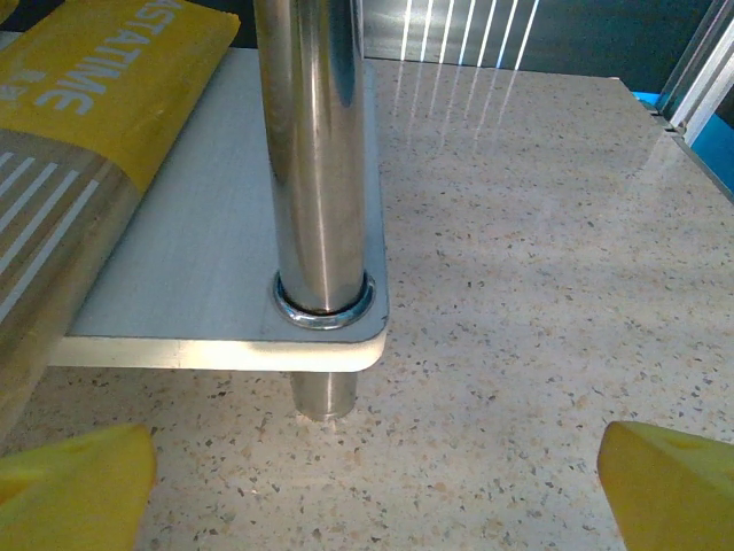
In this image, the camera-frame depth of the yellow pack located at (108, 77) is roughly 16 cm.
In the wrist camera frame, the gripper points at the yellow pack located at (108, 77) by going up.
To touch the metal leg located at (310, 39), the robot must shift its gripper 1 cm left, 8 cm up and 2 cm forward.
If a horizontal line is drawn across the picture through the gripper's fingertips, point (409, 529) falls below it.
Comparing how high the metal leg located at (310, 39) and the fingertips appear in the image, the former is higher.
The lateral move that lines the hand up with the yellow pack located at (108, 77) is 10 cm left.
